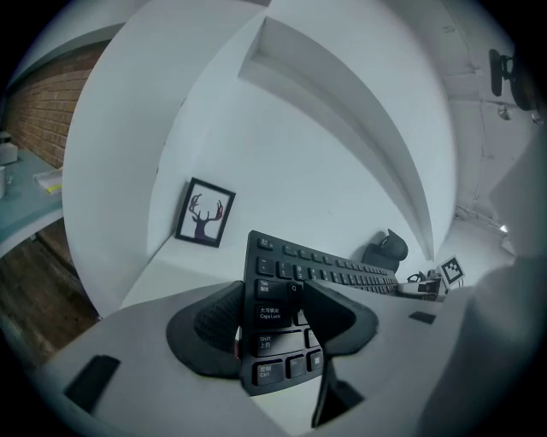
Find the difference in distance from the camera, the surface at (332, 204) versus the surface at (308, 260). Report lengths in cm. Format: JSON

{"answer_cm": 43.8}

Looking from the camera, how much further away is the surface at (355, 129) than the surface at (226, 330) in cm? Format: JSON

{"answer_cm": 42.7}

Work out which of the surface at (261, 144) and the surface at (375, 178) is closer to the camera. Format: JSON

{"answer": "surface at (261, 144)"}

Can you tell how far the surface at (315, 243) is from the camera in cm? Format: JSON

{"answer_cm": 58.1}

